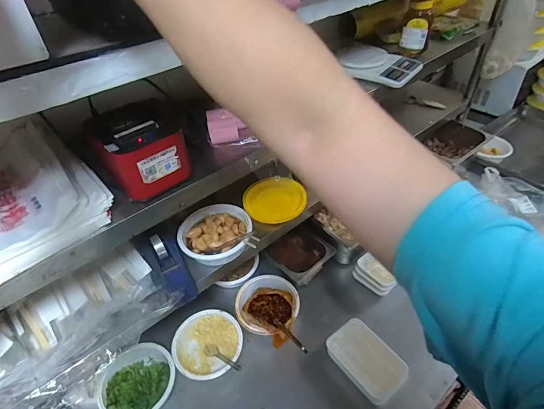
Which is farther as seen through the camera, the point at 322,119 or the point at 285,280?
the point at 285,280

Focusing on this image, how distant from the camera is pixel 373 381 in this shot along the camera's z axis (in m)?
0.78

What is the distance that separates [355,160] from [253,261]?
33.71 inches

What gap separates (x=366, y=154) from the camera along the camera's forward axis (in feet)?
0.69

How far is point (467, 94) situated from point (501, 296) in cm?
135.1

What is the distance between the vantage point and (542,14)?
132.7 cm

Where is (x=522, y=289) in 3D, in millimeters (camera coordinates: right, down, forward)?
(133, 45, 179)

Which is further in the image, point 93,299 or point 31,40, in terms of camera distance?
point 93,299

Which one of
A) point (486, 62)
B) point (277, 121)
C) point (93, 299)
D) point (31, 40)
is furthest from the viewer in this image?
point (486, 62)

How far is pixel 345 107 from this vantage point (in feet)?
0.72

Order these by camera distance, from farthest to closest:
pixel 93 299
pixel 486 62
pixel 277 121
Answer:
pixel 486 62 > pixel 93 299 > pixel 277 121

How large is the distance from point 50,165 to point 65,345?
0.32 meters

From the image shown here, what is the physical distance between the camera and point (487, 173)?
3.645 ft

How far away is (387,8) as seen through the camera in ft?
3.17

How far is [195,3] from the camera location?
21.9 centimetres

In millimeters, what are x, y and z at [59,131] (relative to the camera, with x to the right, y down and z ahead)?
(-430, -147, 681)

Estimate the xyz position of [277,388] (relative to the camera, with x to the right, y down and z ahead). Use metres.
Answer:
(0.013, 0.433, 0.792)

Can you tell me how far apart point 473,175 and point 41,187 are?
1.42 m

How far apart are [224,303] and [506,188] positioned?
3.253 feet

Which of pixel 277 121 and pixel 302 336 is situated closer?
pixel 277 121

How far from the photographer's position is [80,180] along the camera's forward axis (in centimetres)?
57.3

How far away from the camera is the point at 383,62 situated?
852 millimetres

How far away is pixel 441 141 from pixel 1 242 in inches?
57.45
